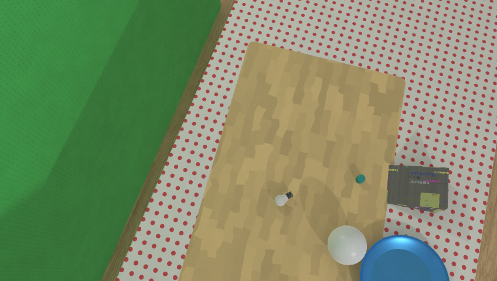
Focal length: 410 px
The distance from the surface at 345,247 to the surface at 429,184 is 20.9 centimetres.
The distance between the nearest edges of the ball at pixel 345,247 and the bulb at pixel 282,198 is 9.3 centimetres.
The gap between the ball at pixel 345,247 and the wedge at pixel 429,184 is 9.0 centimetres.
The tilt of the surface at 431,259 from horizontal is 28°.
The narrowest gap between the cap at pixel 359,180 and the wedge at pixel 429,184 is 4.6 centimetres.
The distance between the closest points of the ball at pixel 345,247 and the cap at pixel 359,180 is 9.2 centimetres.
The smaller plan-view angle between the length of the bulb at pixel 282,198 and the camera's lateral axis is 30°.
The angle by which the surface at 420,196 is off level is 27°.
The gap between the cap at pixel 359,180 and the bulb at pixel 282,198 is 12.7 centimetres.
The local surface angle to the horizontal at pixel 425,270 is 1°.
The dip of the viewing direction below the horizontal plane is 72°.
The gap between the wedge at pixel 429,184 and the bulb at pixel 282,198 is 17.6 centimetres.
